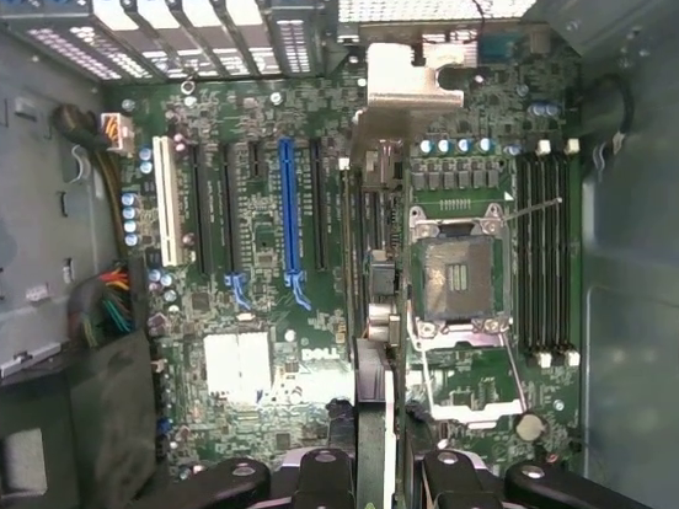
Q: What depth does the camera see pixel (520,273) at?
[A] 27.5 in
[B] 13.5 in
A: B
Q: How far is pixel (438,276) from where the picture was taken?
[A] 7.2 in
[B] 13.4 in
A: B
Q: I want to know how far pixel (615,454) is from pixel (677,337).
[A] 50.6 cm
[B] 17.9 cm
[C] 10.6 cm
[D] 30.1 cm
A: C
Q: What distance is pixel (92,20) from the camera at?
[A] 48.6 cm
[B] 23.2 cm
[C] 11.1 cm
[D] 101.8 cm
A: B
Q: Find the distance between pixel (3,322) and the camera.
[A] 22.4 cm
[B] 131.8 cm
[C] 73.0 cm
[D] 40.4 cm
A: A
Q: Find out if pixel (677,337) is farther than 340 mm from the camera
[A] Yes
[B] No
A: B
